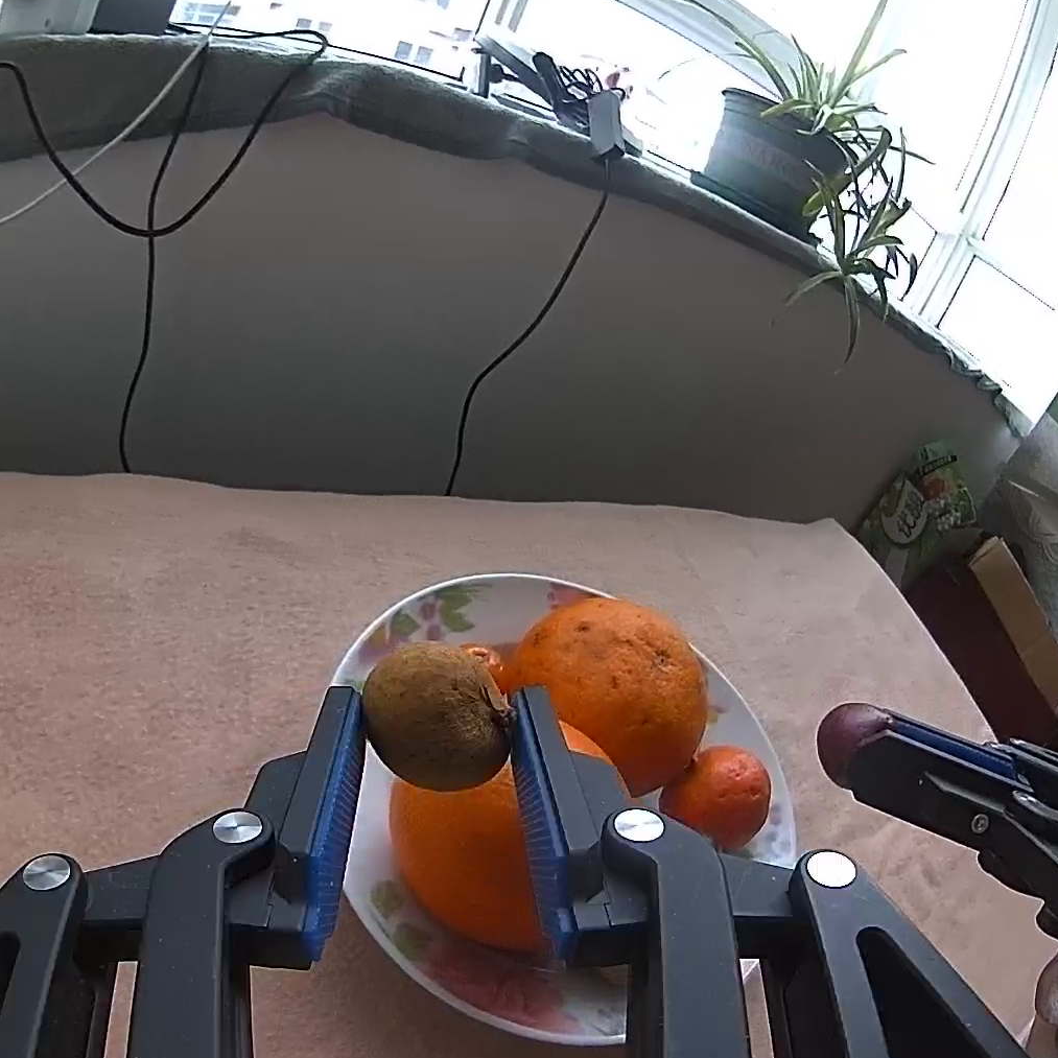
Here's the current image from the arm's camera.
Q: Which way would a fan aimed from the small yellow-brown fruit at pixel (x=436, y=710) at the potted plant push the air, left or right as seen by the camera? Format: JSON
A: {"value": "right"}
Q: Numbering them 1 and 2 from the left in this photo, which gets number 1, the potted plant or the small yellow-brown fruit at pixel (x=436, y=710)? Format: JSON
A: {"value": "the small yellow-brown fruit"}
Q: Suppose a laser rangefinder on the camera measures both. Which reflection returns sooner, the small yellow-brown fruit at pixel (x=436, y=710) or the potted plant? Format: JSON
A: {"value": "the small yellow-brown fruit"}
